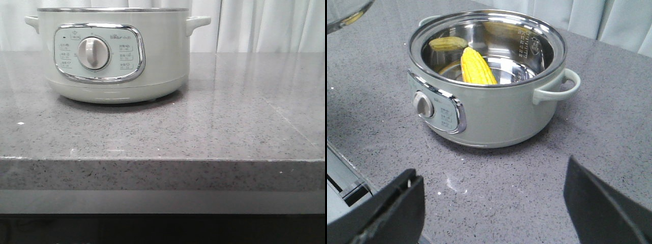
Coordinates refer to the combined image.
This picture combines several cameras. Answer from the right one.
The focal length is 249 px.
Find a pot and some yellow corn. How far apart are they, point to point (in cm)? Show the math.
Pot: at (494, 117), depth: about 33.1 cm
Yellow corn: at (477, 66), depth: about 41.0 cm
Offset in the image plane: about 8.7 cm
Depth offset = 41.0 - 33.1 = 7.9 cm
Straight-line distance = sqrt(offset in the image plane^2 + depth offset^2) = sqrt(8.7^2 + 7.9^2) = 11.8 cm
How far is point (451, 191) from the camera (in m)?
0.348
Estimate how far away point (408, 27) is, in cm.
72.9
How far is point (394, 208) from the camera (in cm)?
8.6
